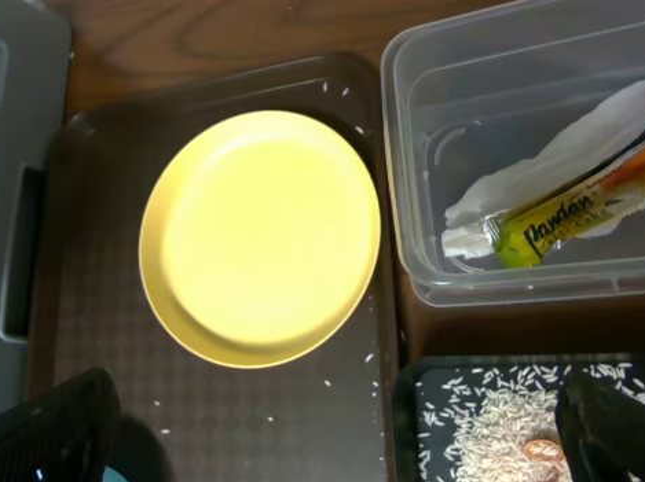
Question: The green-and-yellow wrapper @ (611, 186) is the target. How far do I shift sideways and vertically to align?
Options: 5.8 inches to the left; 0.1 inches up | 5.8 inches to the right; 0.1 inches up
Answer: 5.8 inches to the right; 0.1 inches up

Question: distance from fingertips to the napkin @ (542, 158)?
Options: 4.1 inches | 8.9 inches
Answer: 8.9 inches

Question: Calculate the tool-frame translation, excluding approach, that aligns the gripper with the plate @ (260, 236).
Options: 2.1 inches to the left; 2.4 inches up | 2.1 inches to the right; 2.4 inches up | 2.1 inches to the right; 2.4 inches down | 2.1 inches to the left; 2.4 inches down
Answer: 2.1 inches to the left; 2.4 inches down

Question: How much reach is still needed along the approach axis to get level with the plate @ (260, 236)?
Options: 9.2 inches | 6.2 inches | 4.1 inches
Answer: 9.2 inches

